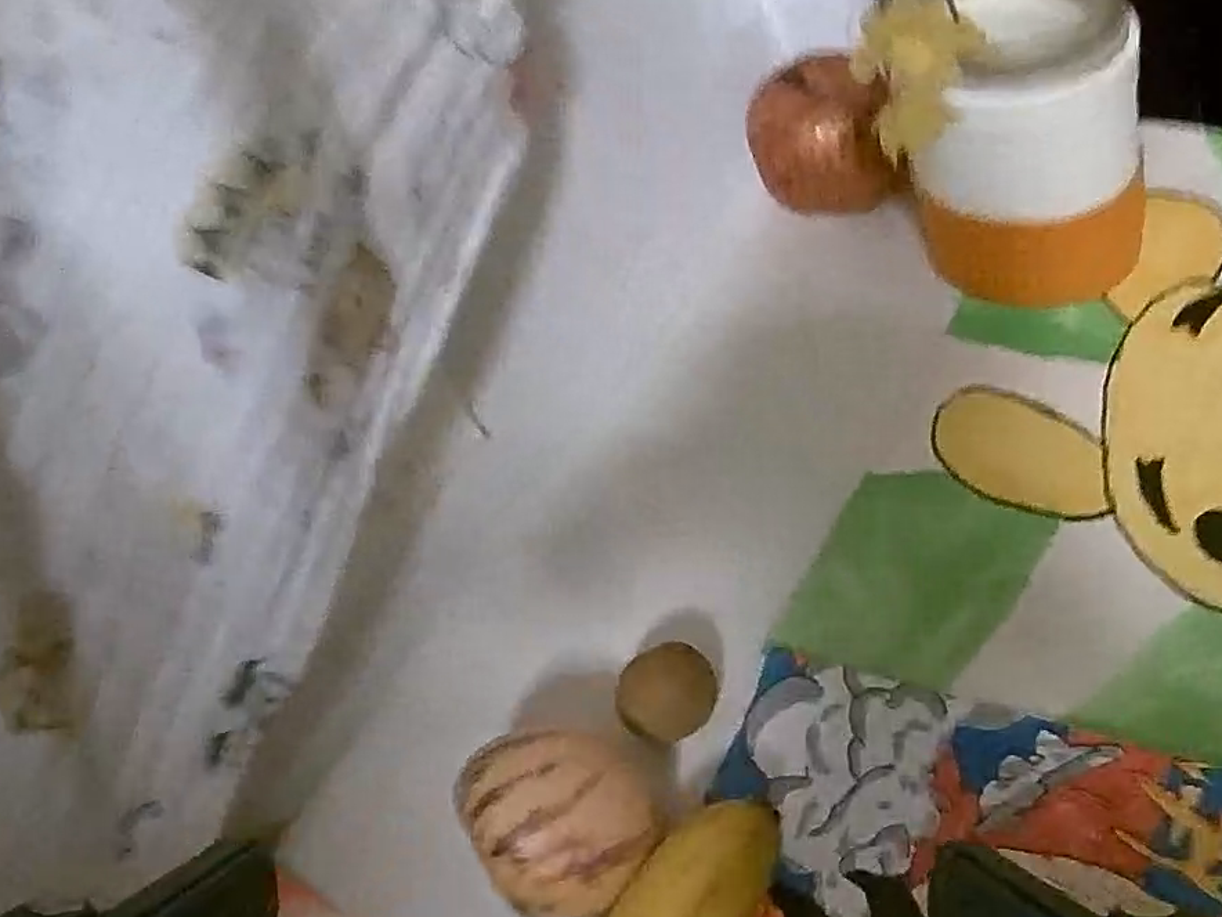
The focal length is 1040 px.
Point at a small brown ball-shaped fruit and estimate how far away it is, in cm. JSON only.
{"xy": [668, 688], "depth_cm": 28.2}
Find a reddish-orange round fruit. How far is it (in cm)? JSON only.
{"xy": [814, 133], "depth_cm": 34.2}
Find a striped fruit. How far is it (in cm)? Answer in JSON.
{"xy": [556, 823], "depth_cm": 24.5}
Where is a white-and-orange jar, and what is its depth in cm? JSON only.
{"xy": [1027, 126], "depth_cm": 25.5}
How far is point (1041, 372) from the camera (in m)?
0.309
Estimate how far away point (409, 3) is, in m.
0.238
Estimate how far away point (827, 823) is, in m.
0.263
